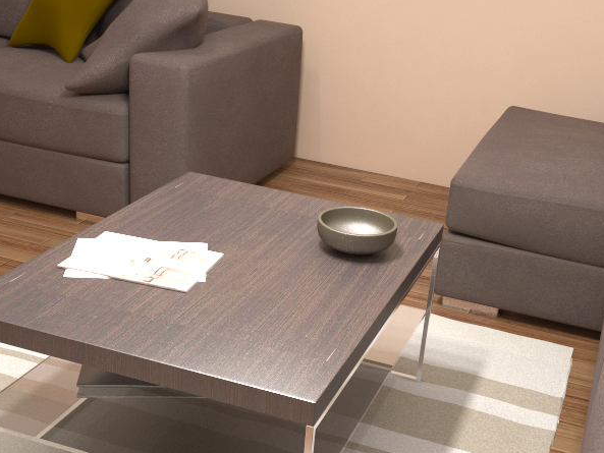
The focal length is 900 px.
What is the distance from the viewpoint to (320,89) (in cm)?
492

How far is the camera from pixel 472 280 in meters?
3.36

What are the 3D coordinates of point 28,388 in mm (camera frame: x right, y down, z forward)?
(-669, 399, 2263)

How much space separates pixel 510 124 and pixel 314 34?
4.50ft

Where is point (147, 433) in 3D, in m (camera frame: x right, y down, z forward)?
(-0.36, 0.48, 2.12)

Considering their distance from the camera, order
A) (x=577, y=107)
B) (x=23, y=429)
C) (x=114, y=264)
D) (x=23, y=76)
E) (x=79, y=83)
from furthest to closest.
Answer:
(x=577, y=107), (x=23, y=76), (x=79, y=83), (x=114, y=264), (x=23, y=429)

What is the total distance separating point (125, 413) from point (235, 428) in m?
0.27

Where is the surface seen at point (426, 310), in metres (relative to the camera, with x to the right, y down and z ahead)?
(0.39, 0.27, 2.81)

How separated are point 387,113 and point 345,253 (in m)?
2.50

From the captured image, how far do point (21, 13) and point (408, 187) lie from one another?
6.86 feet

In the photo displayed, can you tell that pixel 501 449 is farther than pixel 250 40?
No

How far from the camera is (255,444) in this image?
6.89ft

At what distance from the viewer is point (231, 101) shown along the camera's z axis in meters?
3.98

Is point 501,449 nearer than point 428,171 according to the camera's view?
Yes

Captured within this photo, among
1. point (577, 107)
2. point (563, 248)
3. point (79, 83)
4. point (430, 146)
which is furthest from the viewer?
point (430, 146)

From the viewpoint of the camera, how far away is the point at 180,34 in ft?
12.2

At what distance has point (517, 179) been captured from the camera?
324cm

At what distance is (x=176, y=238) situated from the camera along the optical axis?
246 centimetres

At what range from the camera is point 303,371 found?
1.86m

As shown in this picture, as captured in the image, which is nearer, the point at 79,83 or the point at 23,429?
the point at 23,429

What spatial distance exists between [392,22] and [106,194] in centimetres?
176

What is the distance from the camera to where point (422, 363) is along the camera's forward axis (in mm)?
2885

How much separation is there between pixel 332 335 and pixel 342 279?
0.31 meters
